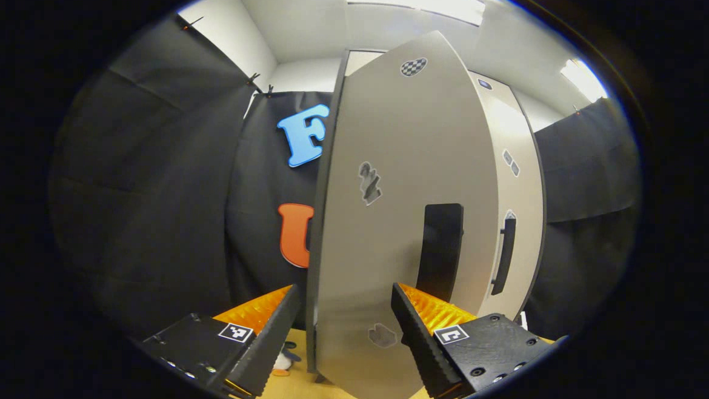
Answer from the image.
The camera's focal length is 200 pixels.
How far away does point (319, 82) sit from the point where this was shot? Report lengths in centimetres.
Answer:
120.7 cm
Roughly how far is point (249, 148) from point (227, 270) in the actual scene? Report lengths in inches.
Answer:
22.6 in
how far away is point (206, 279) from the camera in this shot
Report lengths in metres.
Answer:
0.481 m
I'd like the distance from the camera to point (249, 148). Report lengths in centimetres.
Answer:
69.6 cm
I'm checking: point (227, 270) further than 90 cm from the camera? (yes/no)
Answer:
No
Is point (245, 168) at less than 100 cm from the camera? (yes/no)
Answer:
Yes
